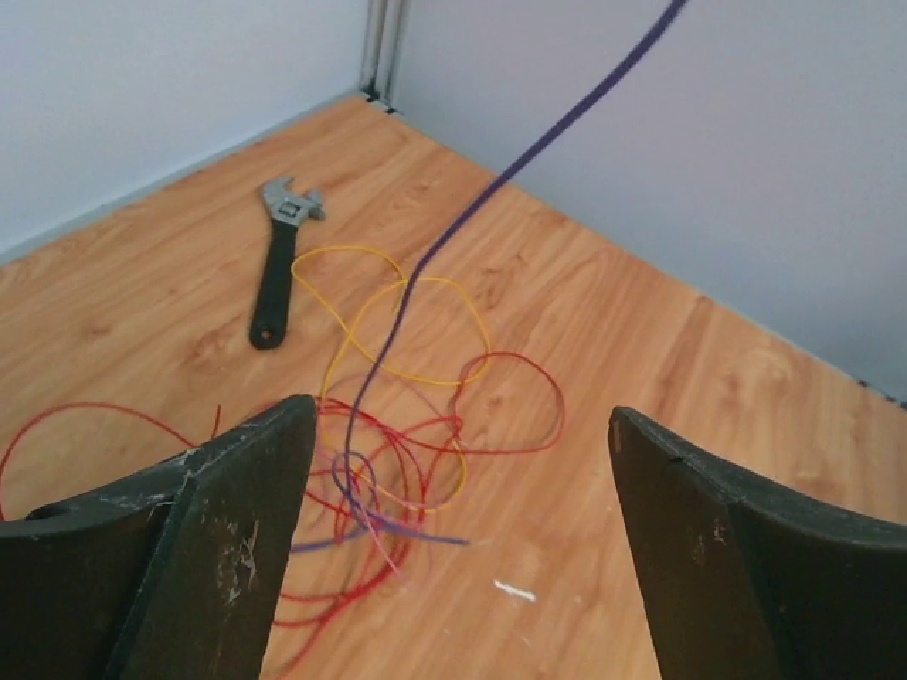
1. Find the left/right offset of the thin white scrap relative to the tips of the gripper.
1 inch right.
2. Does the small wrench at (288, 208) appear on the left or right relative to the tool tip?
Left.
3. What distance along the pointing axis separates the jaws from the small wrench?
12 inches.
